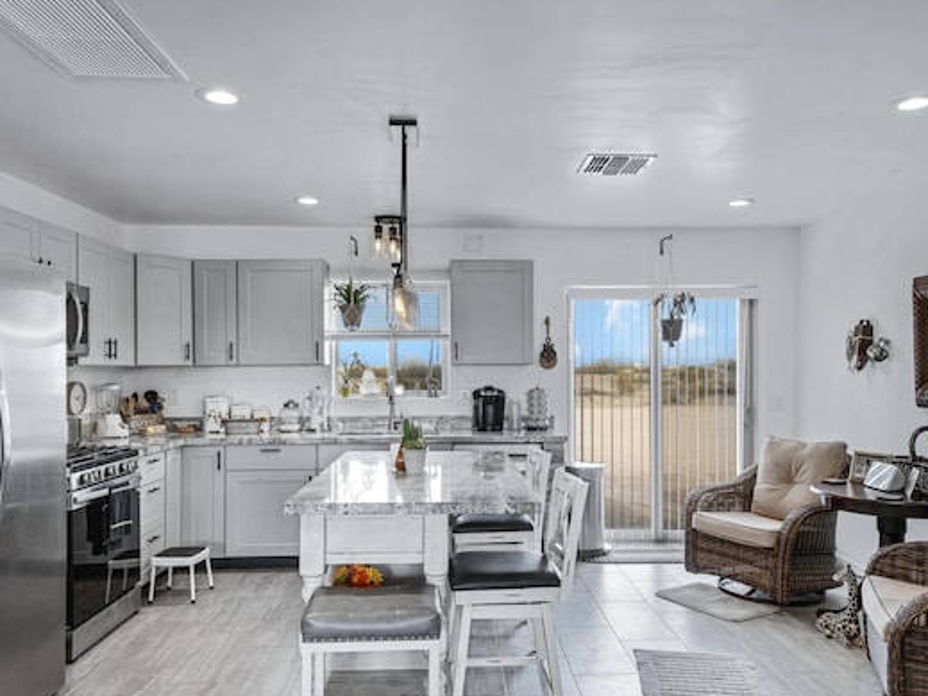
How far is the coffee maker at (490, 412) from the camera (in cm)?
555.9
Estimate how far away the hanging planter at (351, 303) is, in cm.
511.3
